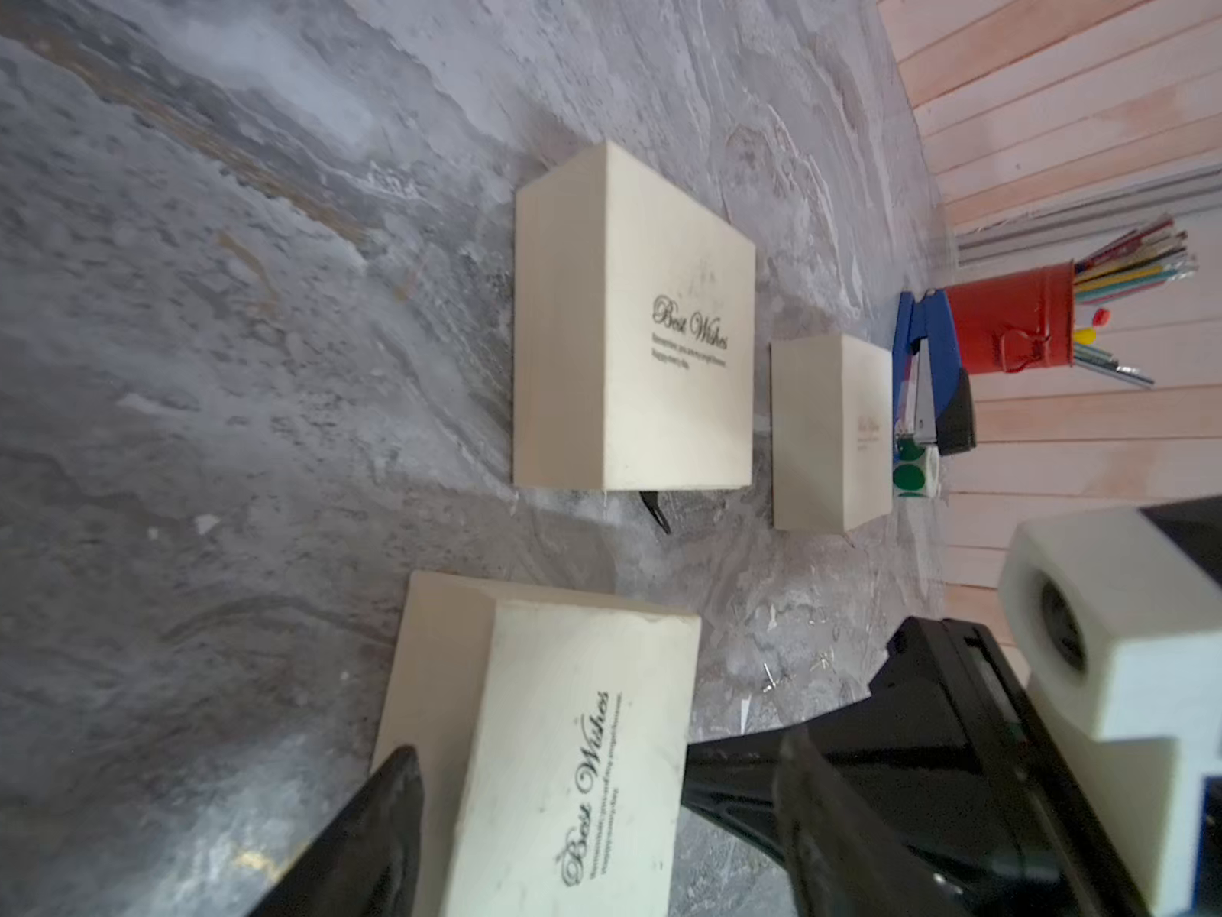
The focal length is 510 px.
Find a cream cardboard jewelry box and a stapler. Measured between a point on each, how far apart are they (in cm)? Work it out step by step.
Cream cardboard jewelry box: pixel (539, 682), depth ≈ 10.4 cm
Stapler: pixel (931, 390), depth ≈ 41.2 cm
Difference across the image ≈ 29.6 cm
Depth difference = 41.2 - 10.4 = 30.8 cm
Total distance = sqrt(difference across the image^2 + depth difference^2) = sqrt(29.6^2 + 30.8^2) = 42.7 cm
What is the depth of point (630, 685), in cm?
12.4
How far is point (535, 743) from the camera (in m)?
0.104
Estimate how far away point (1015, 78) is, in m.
0.488
